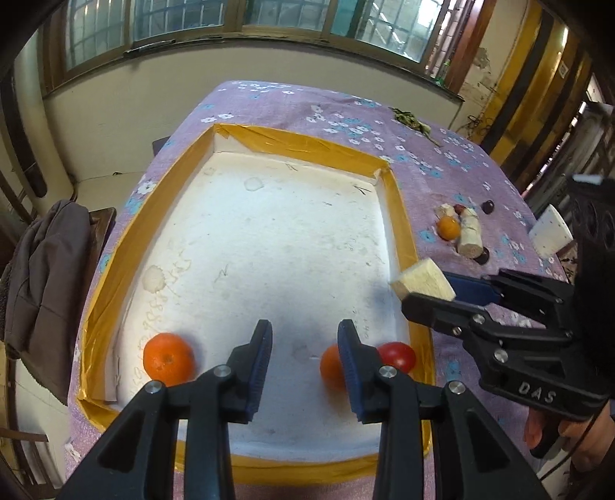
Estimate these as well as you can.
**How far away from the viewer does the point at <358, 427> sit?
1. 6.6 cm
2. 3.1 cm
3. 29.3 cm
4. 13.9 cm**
4. 13.9 cm

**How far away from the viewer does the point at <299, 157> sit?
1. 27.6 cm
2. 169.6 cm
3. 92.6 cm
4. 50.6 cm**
1. 27.6 cm

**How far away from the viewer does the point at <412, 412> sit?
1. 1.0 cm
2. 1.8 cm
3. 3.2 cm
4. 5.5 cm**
4. 5.5 cm

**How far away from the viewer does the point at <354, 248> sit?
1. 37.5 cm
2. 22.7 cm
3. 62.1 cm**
2. 22.7 cm

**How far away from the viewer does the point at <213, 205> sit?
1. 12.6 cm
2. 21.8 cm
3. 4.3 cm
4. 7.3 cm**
2. 21.8 cm

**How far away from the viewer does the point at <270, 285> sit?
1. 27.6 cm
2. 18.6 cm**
2. 18.6 cm

